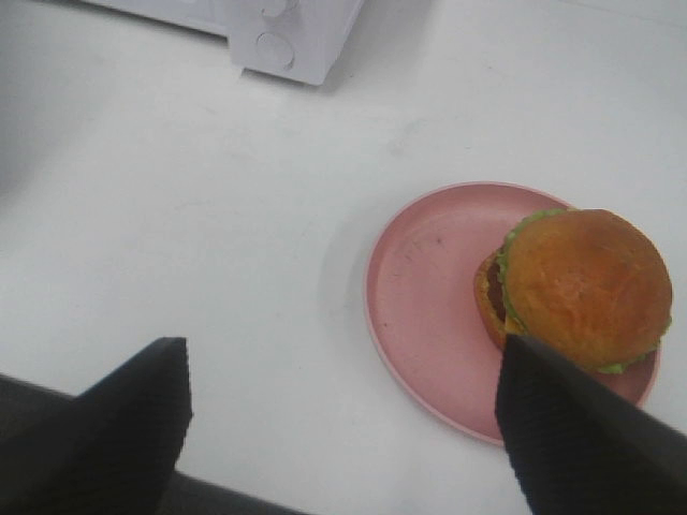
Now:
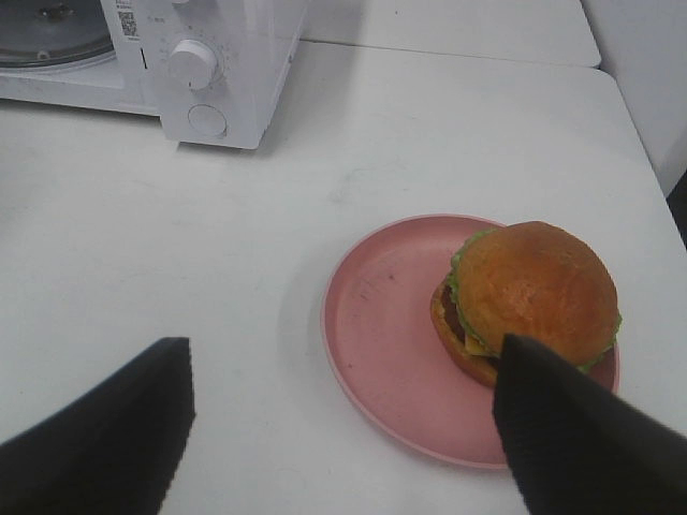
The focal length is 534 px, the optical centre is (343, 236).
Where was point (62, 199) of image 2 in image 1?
[126, 113]
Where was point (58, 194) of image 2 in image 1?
[123, 108]
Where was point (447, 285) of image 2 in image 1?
[495, 262]
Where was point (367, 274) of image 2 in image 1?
[416, 234]
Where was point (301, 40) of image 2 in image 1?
out of view
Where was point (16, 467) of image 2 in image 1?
on the gripper
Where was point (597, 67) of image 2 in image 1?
out of view
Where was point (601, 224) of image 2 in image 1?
[671, 214]
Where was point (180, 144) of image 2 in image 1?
[245, 70]
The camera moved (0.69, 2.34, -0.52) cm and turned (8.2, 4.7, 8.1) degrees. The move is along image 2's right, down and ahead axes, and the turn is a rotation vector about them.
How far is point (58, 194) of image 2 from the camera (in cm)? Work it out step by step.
In image 1: (123, 108)
Lens distortion: small
Without the rotation = (123, 108) rotated by (-8.2, -4.7, -8.1) degrees = (64, 219)
Disparity in y = 219 - 194 = 25 px
Pixels from centre = 219 - 236 = -17 px
Depth = (focal length * move down - pixels from centre * move ahead) / disparity = (534 * 2.34 - (-17) * (-0.52)) / 25 = (1249.56 - 8.84) / 25 = 1240.72 / 25 = 49.6 cm
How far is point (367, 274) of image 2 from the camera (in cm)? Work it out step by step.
In image 1: (416, 234)
Lens distortion: small
Without the rotation = (416, 234) rotated by (-8.2, -4.7, -8.1) degrees = (377, 303)
Disparity in y = 303 - 274 = 29 px
Pixels from centre = 303 - 236 = 67 px
Depth = (focal length * move down - pixels from centre * move ahead) / disparity = (534 * 2.34 - 67 * (-0.52)) / 29 = (1249.56 - (-34.84)) / 29 = 1284.4 / 29 = 44.3 cm
